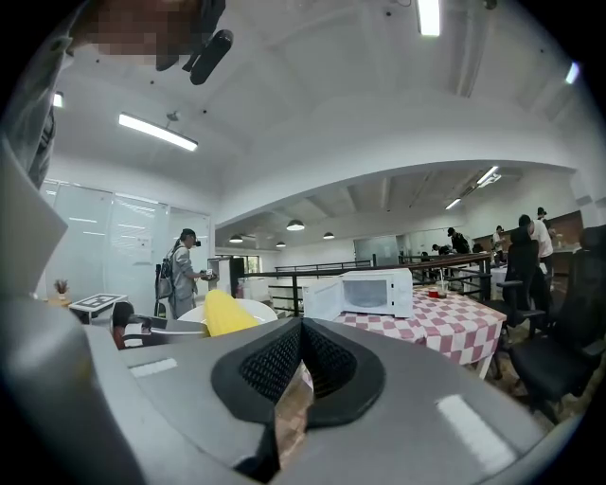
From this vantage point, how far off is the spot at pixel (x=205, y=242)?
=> 9.3 ft
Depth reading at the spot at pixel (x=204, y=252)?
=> 9.2 ft
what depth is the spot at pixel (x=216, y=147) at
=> 7.5 ft
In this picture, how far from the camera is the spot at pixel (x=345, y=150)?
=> 6.0 ft
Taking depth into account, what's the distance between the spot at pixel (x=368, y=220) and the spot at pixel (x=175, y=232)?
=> 20.4 ft
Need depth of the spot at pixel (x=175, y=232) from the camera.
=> 7.4 ft
